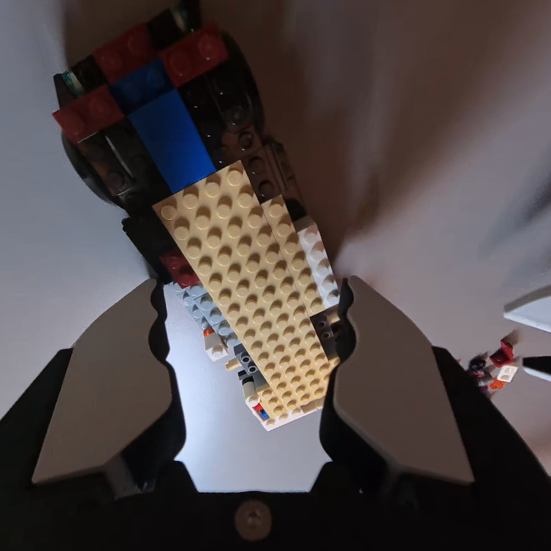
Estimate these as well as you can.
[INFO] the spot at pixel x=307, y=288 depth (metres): 0.134
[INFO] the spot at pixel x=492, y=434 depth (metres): 0.067
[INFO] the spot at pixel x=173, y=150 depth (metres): 0.095
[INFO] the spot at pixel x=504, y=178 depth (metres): 0.150
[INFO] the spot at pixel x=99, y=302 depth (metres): 0.138
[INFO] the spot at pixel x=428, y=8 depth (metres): 0.111
